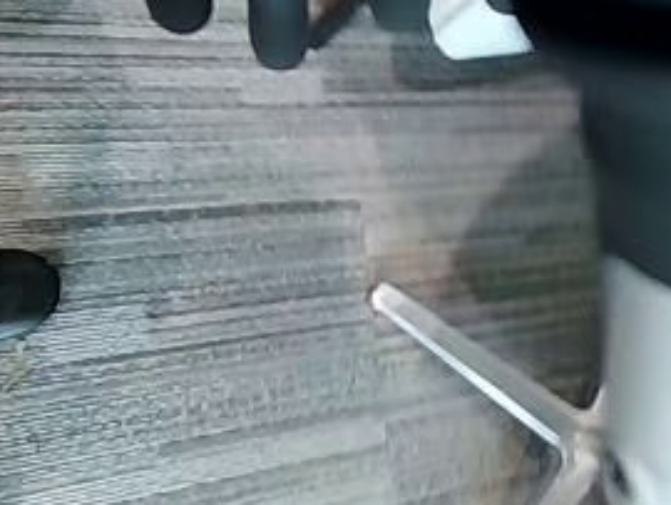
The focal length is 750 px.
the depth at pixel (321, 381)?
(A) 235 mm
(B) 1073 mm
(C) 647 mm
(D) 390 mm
C

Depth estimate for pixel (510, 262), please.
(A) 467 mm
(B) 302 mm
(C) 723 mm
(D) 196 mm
C

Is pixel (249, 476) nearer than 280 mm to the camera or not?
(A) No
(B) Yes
A

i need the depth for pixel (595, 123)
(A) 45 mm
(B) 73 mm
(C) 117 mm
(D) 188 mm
B

